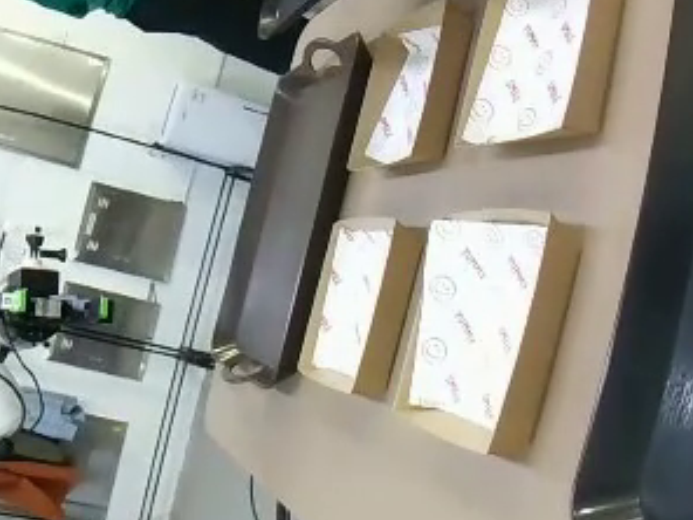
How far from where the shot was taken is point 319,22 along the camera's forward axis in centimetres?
110.9

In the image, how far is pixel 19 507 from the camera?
3.807 m

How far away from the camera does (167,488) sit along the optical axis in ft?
13.864

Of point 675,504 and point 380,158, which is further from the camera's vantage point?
point 380,158

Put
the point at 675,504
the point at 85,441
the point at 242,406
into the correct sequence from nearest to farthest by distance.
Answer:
the point at 675,504, the point at 242,406, the point at 85,441

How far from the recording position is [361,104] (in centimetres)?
82.8

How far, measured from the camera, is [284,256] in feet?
3.126

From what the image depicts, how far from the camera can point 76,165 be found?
4.132 metres

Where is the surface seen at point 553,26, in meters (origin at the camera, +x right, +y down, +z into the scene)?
(0.134, -0.152, 0.527)

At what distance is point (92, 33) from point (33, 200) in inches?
36.16

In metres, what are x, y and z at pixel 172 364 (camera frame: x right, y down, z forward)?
(-0.891, 0.527, 4.260)

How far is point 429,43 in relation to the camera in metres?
0.699

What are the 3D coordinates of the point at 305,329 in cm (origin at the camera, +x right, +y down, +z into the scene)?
(-4.1, 7.0, 85.9)

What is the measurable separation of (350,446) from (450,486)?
6.53 inches

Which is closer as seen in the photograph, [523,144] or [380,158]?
[523,144]

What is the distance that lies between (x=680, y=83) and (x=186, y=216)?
4064 mm

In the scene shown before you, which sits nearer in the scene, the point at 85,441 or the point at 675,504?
the point at 675,504

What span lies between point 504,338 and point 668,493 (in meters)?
0.158

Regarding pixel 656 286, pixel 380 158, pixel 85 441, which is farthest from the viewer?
pixel 85 441

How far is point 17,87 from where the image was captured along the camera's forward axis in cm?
402.3

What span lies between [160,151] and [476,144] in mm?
3848

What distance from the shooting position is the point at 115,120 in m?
4.218

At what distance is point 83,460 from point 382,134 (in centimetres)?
374.4
